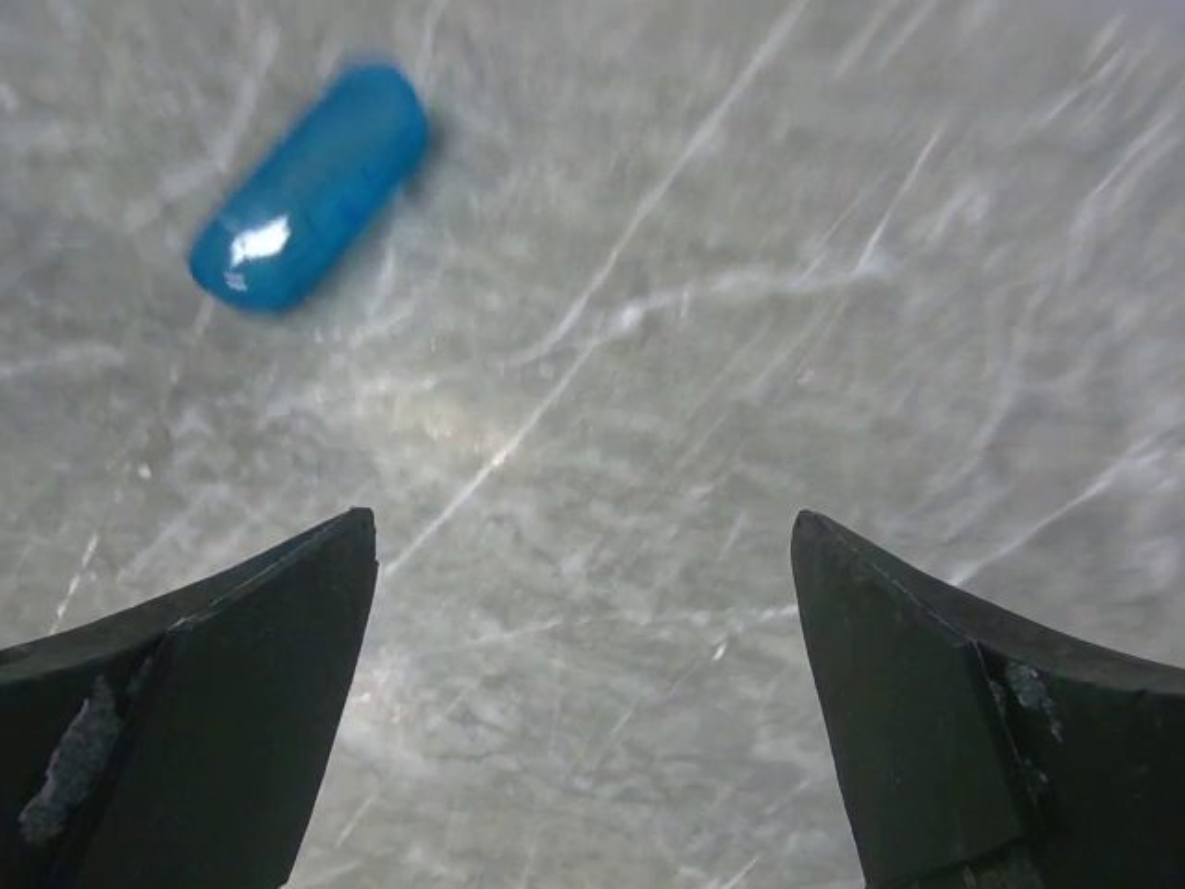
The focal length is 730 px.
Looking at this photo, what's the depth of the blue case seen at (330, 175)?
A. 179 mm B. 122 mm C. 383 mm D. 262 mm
C
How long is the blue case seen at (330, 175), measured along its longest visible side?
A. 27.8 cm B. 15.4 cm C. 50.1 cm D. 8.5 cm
B
